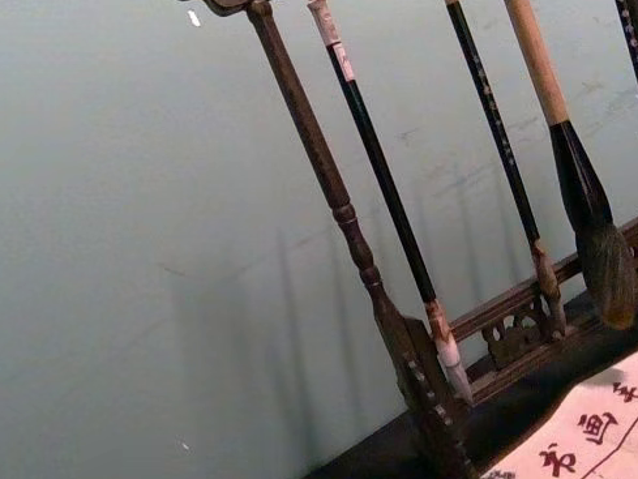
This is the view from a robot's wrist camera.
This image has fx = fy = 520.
Input: Measure the straight-line distance from the point at [258, 273] to the point at [308, 317]. Use m. Roughly is fine. Format: JSON
Output: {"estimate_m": 0.05}
Input: How far from the camera would you say the point at [626, 270] is, in m? Roughly is fine. Format: JSON
Output: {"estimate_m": 0.25}
Input: Check: the point at [17, 325] nearer than 0.2 meters to camera? Format: JSON
Output: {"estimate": false}
